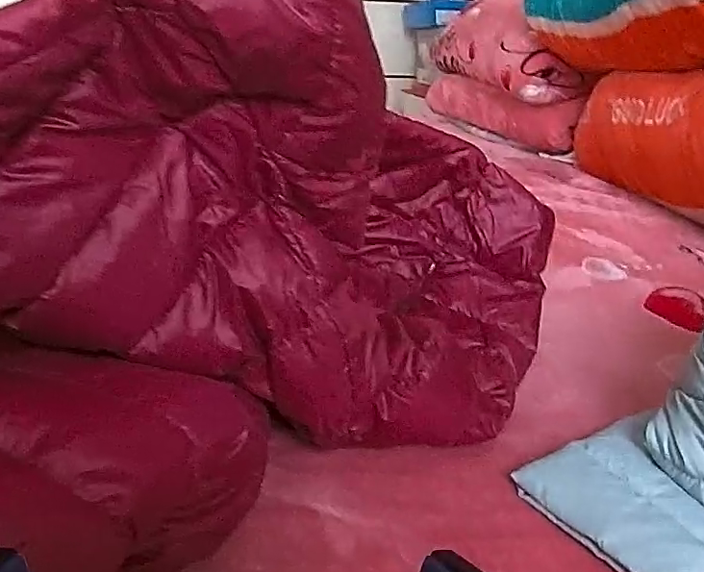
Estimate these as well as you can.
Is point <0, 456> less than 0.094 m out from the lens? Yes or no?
no
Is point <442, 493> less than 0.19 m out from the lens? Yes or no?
no
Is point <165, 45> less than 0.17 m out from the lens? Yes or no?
no
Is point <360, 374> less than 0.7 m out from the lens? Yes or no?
yes
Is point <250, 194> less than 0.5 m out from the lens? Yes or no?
yes
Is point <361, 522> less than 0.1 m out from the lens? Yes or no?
no
